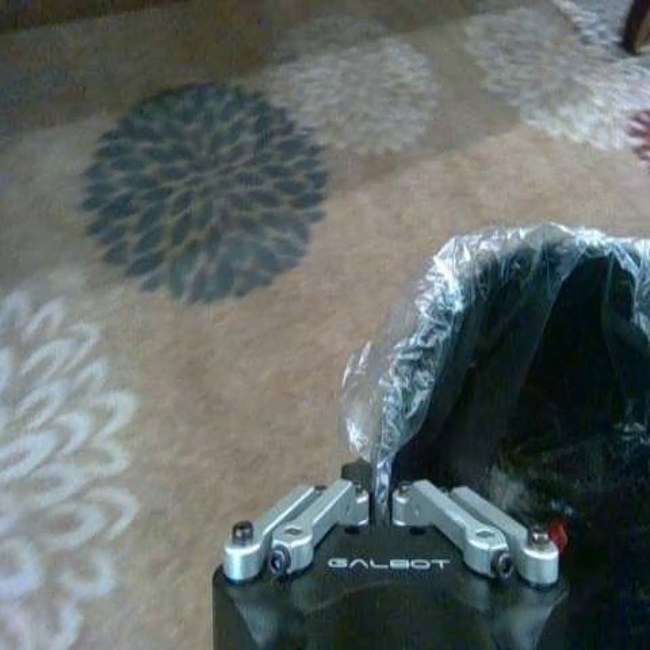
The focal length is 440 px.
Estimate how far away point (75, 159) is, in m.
0.663
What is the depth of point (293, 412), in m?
0.545
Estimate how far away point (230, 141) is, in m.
0.724
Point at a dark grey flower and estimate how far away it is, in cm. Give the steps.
Position in the image: (206, 182)
Edge pixels: (101, 139), (306, 244)
Apparent span = √((306 − 101)² + (244 − 139)²) = 230 px
Physical span ≈ 35.0 cm
Distance = focal length × physical span ÷ apparent span = 440 × 35.0 ÷ 230 = 67.0 cm
